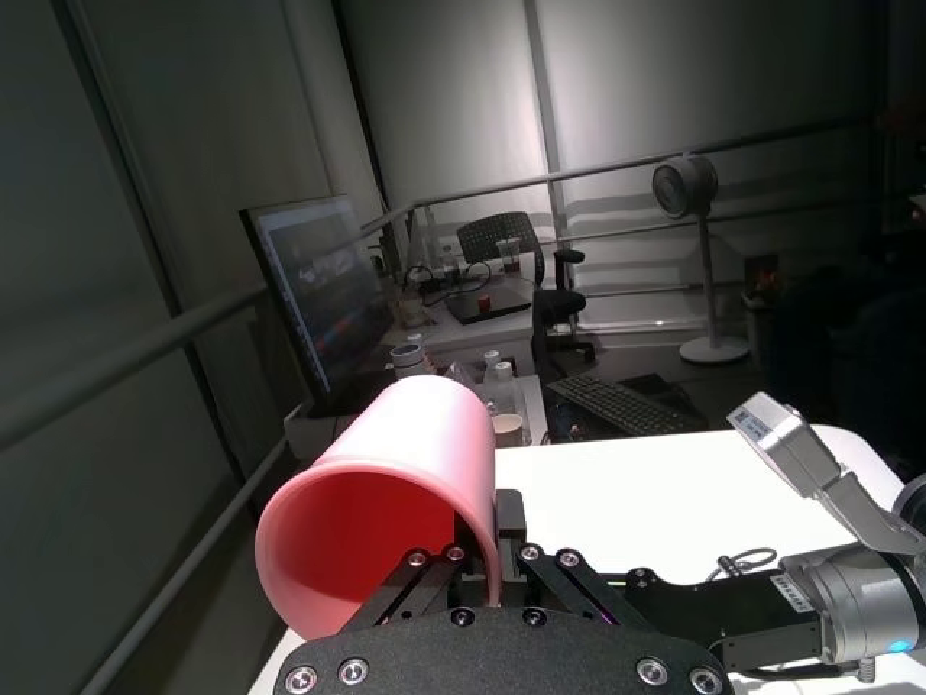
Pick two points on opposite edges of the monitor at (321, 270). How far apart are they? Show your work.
True size ≈ 36.2 cm
Edges: (295, 203), (360, 368)
Size in the image = √((360 − 295)² + (368 − 203)²) = 177 px
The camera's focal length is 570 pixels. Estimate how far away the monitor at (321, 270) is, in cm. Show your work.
Distance = focal length × true size / size in the image = 570 × 36.2 / 177 = 116.6 cm
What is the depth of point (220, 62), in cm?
168.3
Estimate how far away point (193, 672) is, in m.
1.16
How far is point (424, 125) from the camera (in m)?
3.14
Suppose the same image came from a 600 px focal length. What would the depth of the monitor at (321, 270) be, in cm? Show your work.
Distance = focal length × true size / size in the image = 600 × 36.2 / 177 = 122.7 cm
